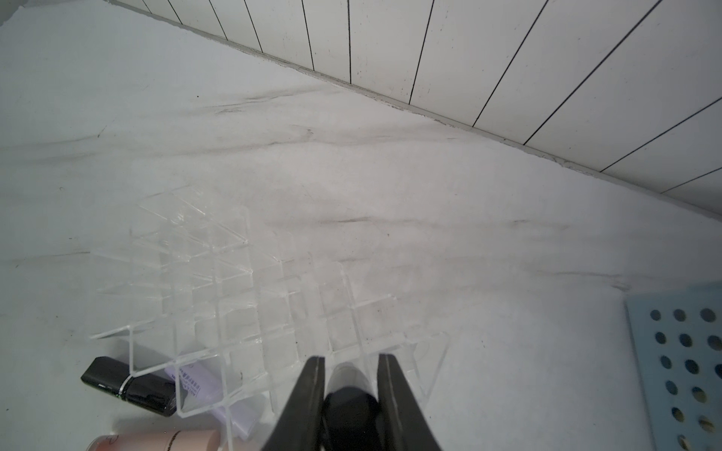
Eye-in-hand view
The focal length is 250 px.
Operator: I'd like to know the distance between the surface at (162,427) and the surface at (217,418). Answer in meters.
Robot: 0.045
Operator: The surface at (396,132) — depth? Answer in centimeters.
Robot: 26.9
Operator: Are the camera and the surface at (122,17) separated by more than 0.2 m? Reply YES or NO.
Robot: YES.
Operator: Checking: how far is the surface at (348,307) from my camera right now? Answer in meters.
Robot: 0.218
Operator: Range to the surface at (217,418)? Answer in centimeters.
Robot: 20.1
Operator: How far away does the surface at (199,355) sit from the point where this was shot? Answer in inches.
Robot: 8.2
